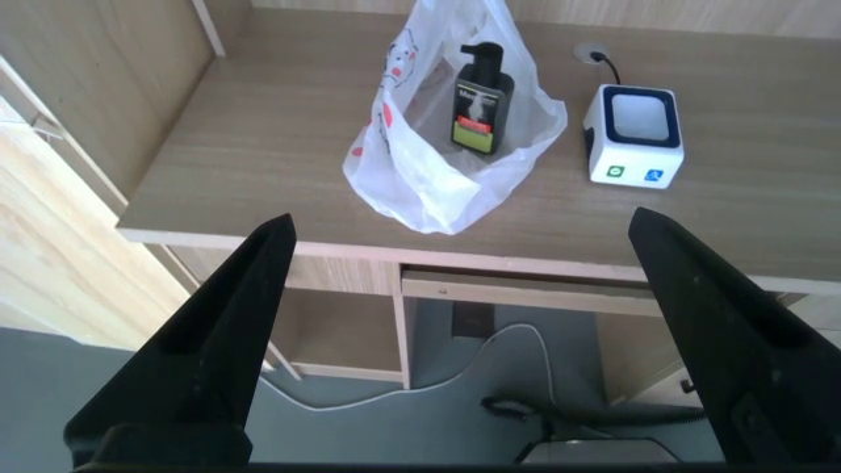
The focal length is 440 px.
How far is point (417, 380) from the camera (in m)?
1.089
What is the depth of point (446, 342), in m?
1.144
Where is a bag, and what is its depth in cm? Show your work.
Pixel: (422, 179)
Endpoints: (384, 72), (533, 163)
Apparent size = sqrt((533 - 384)^2 + (163 - 72)^2) = 175 px
Actual size: about 18.2 cm
Distance from the camera = focal length * actual size / apparent size = 440 * 18.2 / 175 = 45.8 cm
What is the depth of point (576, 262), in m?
0.466
